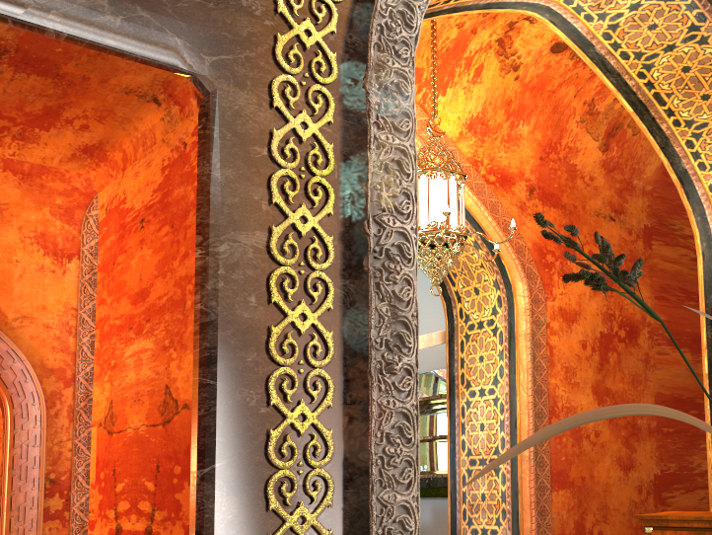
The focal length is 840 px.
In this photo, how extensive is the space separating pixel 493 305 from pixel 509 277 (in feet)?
1.22

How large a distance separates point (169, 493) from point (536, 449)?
5.41 m

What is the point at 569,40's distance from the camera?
19.0 ft

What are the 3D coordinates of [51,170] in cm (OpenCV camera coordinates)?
(-192, -59, 595)

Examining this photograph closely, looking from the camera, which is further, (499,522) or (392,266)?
(499,522)

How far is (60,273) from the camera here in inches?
229

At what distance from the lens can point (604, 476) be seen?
26.6ft

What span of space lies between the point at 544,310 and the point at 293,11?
5.42 meters

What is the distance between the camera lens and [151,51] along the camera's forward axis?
115 inches

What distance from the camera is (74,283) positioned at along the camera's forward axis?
5859 mm

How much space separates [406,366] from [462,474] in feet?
18.3

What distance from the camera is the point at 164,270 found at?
3.12 meters

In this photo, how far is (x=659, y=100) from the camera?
5.86 m

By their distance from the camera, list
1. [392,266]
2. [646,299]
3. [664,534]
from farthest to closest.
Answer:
[646,299] → [664,534] → [392,266]

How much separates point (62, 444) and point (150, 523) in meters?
2.86

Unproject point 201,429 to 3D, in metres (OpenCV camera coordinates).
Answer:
(-0.47, 0.51, 2.73)

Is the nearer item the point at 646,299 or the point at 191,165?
the point at 191,165

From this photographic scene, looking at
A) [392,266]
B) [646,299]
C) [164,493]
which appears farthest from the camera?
[646,299]

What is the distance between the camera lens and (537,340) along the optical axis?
7.94 meters

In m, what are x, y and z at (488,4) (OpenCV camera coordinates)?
(0.78, -1.59, 5.29)

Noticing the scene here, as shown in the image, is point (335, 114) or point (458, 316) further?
point (458, 316)

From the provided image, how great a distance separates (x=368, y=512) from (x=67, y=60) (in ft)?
5.77

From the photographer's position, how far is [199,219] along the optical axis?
291 centimetres
